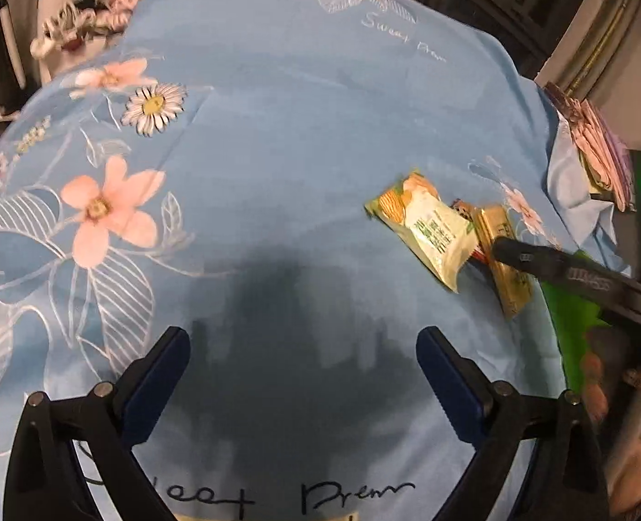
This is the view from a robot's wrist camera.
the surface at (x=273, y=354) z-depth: 5.3 inches.
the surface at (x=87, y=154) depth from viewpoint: 5.7 inches.
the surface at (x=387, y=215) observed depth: 8.2 inches.
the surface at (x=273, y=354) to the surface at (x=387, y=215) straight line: 5.2 inches.
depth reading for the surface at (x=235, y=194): 7.0 inches.
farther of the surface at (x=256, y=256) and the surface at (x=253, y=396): The surface at (x=256, y=256).
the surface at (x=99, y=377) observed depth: 3.6 inches.
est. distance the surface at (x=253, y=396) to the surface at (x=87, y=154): 8.0 inches.
